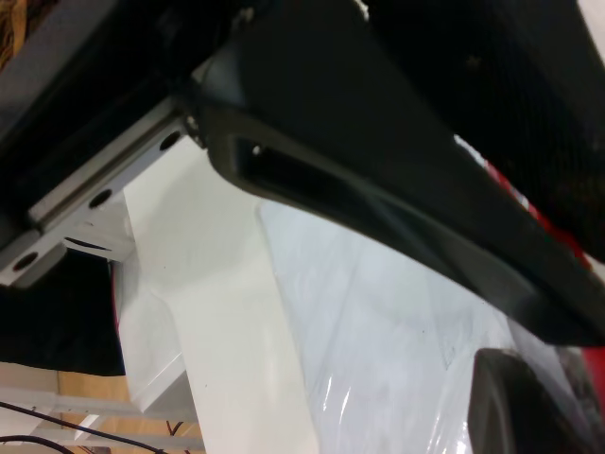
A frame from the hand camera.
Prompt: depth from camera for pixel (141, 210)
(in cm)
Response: 56.5cm

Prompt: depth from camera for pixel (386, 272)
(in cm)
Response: 32.7cm

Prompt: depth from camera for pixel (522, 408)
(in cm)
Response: 9.9cm

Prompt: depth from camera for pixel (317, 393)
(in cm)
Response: 34.0cm

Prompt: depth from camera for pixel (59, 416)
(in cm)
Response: 85.8cm

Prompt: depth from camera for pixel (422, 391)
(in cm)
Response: 29.0cm

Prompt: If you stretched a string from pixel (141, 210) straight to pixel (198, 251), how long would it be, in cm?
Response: 12.4cm

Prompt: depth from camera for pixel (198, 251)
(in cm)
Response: 47.1cm

